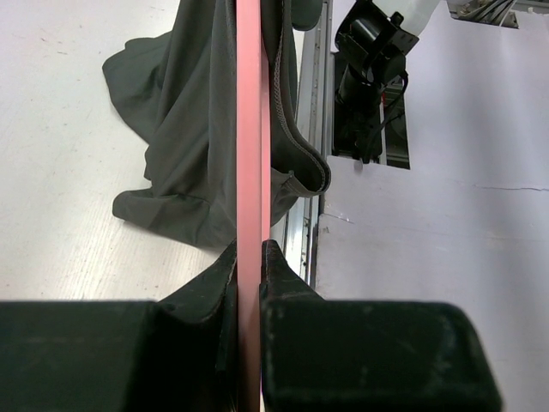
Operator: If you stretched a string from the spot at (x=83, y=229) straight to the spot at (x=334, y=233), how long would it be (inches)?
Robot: Estimated: 11.9 inches.
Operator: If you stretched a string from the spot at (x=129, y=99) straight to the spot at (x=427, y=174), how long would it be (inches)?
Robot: Estimated: 17.0 inches.
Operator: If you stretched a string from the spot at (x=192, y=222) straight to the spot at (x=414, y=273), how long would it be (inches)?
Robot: Estimated: 10.7 inches.
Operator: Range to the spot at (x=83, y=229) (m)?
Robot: The spot at (x=83, y=229) sits about 0.396 metres away.
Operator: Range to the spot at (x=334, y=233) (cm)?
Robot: 41.7 centimetres.
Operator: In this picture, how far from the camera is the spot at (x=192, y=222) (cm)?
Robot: I'd estimate 39.0 centimetres.
